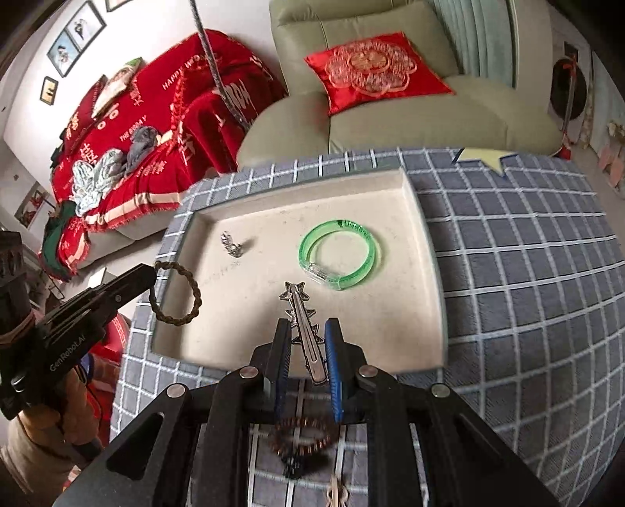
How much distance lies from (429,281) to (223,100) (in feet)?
2.68

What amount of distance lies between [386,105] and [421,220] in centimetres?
54.7

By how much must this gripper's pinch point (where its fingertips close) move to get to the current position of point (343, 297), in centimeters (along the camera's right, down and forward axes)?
(3.4, -0.8, 9.0)

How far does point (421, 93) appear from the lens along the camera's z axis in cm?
51.6

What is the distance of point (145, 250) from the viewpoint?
1368 millimetres

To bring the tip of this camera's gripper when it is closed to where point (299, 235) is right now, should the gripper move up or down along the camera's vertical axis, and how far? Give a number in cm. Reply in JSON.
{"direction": "up", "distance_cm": 7.2}

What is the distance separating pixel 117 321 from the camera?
2.031 feet

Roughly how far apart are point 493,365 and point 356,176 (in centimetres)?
24.1

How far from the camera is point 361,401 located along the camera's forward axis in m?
0.07

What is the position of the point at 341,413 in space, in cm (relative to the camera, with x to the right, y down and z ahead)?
(1.1, 4.4, 6.2)

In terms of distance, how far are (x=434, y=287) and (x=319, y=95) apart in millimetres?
883

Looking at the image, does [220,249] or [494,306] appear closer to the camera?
[494,306]

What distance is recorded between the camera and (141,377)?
0.25m

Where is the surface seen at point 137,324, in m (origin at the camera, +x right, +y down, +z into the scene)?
(-0.255, 0.088, 0.290)

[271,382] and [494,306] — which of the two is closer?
[271,382]

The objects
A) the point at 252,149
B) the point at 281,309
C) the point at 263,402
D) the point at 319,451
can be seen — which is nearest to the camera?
the point at 263,402

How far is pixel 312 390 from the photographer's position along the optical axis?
0.617 ft

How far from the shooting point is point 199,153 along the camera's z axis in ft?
2.40

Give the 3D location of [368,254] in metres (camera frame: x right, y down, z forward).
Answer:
(0.059, -0.011, 0.220)

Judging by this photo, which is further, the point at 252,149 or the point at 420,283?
the point at 252,149

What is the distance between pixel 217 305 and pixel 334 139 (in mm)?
474

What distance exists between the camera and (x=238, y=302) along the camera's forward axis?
25.3cm

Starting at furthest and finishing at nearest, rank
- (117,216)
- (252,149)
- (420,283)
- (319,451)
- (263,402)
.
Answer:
(117,216) > (252,149) > (420,283) > (319,451) > (263,402)

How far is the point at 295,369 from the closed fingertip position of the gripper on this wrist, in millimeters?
91

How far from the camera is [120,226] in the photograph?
3.481 feet

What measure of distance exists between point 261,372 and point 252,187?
334 millimetres

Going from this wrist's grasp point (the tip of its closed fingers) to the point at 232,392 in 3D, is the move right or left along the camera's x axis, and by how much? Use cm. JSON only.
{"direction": "left", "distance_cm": 2.3}
